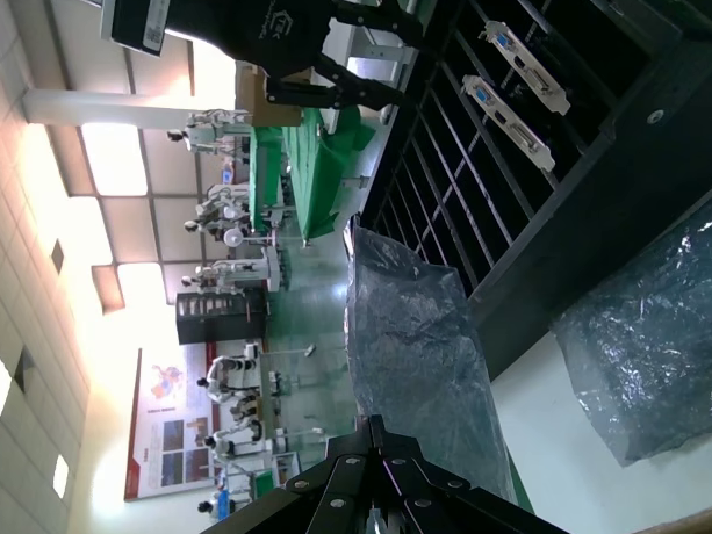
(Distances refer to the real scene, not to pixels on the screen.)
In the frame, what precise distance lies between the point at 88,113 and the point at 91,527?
5.814m

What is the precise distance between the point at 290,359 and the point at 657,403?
6.530 m

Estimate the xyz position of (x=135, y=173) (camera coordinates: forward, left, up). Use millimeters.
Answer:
(6840, 3346, 1418)

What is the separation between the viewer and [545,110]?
0.396m

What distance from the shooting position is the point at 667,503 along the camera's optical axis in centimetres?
43.2

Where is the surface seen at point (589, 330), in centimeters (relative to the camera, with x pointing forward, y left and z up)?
(47.2, -24.2, -6.6)

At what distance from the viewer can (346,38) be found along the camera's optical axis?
4.733 ft

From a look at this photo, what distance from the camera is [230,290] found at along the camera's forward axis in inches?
279.57

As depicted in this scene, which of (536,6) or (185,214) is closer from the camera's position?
(536,6)

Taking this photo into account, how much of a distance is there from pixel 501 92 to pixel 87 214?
803.0 centimetres

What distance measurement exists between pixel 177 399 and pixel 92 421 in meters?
1.327

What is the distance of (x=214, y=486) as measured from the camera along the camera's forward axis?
7.273 m

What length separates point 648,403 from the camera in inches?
16.38

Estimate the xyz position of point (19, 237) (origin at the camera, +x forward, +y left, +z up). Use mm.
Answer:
(5421, 4075, 358)

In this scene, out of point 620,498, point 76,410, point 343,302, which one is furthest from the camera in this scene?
point 76,410

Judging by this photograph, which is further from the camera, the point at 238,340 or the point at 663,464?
the point at 238,340

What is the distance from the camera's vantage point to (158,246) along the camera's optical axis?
7967 mm

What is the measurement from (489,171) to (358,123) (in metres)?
1.362

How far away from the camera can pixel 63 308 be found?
6.605m

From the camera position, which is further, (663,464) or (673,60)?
(663,464)

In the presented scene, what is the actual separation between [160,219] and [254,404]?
4.173m

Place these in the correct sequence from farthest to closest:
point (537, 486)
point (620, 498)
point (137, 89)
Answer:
point (137, 89), point (537, 486), point (620, 498)

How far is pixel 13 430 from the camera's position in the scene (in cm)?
520.3
